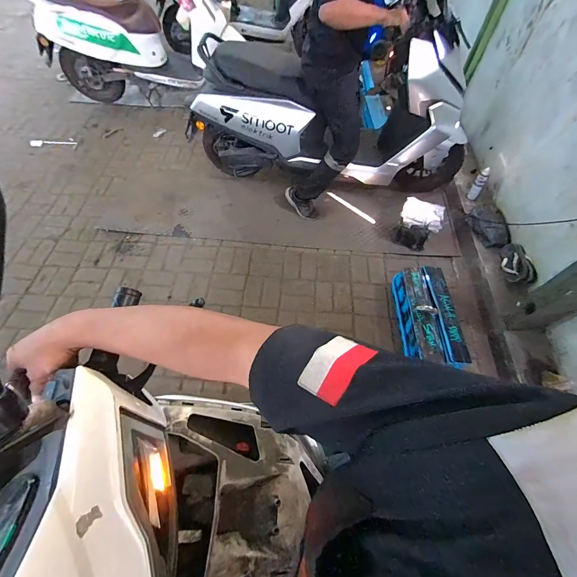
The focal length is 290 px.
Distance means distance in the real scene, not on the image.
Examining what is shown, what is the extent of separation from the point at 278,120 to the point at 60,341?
1.703 metres

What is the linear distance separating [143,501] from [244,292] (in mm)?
1426

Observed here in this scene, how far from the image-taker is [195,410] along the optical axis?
0.597 metres

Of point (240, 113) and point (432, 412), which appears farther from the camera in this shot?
point (240, 113)

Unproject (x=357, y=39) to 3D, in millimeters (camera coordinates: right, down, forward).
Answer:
(316, -1133, 1328)

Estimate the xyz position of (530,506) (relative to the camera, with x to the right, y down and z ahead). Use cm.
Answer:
(11.5, 10.4, 13.9)

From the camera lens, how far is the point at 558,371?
1275 millimetres

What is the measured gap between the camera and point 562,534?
13.3 cm

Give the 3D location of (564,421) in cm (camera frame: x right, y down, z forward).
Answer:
(14.5, 7.0, 15.3)

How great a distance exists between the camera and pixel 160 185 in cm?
218.0

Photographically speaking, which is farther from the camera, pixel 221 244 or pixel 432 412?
pixel 221 244

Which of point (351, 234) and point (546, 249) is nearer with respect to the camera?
point (546, 249)

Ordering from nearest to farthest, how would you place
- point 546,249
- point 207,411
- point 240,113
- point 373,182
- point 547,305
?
point 207,411, point 547,305, point 546,249, point 240,113, point 373,182

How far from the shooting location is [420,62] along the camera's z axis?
1.404 meters

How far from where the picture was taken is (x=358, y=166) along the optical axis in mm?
1871

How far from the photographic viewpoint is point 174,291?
1699 mm

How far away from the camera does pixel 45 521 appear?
0.911 feet

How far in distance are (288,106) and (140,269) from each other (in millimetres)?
1278

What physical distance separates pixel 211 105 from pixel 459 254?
171.8 cm

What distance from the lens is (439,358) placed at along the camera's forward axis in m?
1.314

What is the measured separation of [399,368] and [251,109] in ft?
6.015

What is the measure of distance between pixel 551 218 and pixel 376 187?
3.248 ft

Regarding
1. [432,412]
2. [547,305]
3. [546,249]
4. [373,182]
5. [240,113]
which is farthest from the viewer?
[373,182]
